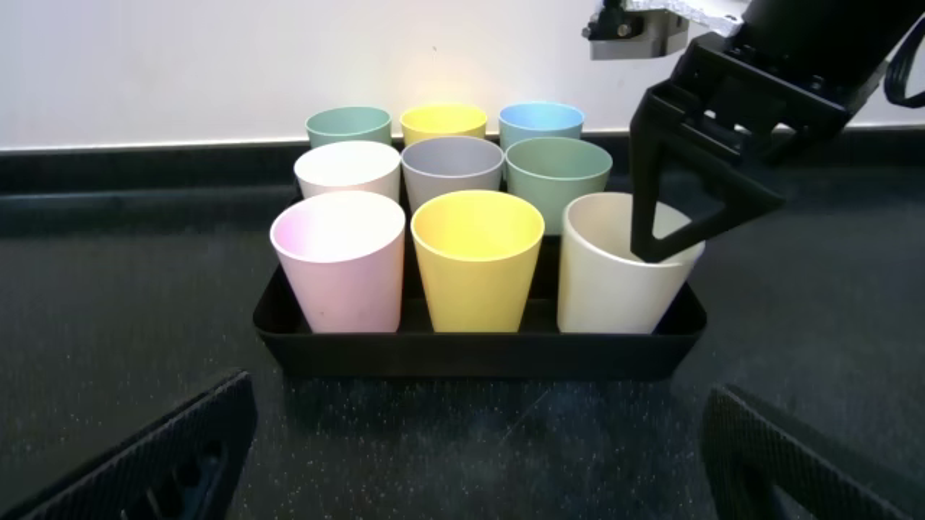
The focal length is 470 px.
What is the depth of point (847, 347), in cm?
30.3
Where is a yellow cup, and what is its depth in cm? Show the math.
Pixel: (477, 228)
Endpoints: (477, 191), (477, 331)
Apparent span = 331 - 191 = 140 px
Actual span ≈ 8.7 cm
Depth = focal length * actual span / apparent span = 470 * 8.7 / 140 = 29.2 cm
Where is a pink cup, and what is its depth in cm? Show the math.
Pixel: (338, 231)
Endpoints: (338, 192), (338, 331)
Apparent span = 331 - 192 = 139 px
Actual span ≈ 8.5 cm
Depth = focal length * actual span / apparent span = 470 * 8.5 / 139 = 28.7 cm
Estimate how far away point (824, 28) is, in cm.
16.9
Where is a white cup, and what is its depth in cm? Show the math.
Pixel: (617, 289)
Endpoints: (561, 260), (691, 268)
Apparent span = sqrt((691 - 561)^2 + (268 - 260)^2) = 130 px
Actual span ≈ 6.7 cm
Depth = focal length * actual span / apparent span = 470 * 6.7 / 130 = 24.2 cm
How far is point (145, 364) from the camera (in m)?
0.300
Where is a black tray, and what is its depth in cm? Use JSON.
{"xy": [538, 353], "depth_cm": 27.4}
